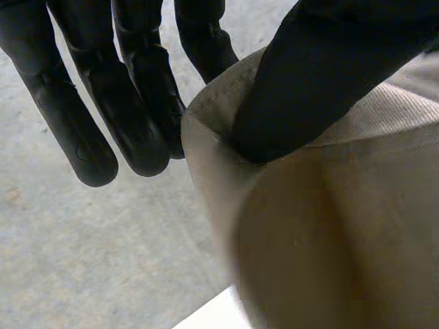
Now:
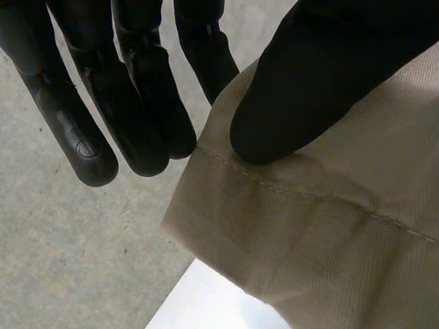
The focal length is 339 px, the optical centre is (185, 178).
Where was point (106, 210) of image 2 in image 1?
[112, 278]
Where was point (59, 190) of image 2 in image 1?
[85, 251]
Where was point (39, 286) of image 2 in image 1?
[42, 318]
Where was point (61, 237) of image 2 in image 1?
[72, 286]
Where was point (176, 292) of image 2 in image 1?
out of view
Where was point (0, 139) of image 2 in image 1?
[59, 201]
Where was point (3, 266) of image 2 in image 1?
[23, 294]
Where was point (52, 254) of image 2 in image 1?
[61, 297]
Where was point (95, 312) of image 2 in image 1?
out of view
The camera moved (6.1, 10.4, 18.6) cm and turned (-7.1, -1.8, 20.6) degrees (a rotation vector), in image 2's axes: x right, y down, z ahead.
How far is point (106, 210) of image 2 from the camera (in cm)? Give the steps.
In image 1: (112, 278)
Lens distortion: small
With the camera's turn undone = (112, 278) rotated by (7.1, 1.8, -20.6) degrees = (156, 251)
Shift in x = 156 - 106 = 50 px
Pixels from centre = 156 - 185 = -29 px
Depth = (focal length * move right - pixels from centre * move ahead) / shift = (339 * 6.1 - (-29) * 18.6) / 50 = (2067.9 - (-539.4)) / 50 = 2607.3 / 50 = 52.1 cm
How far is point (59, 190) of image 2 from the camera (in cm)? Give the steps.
In image 1: (85, 251)
Lens distortion: small
With the camera's turn undone = (85, 251) rotated by (7.1, 1.8, -20.6) degrees = (122, 236)
Shift in x = 122 - 59 = 63 px
Pixels from centre = 122 - 185 = -63 px
Depth = (focal length * move right - pixels from centre * move ahead) / shift = (339 * 6.1 - (-63) * 18.6) / 63 = (2067.9 - (-1171.8)) / 63 = 3239.7 / 63 = 51.4 cm
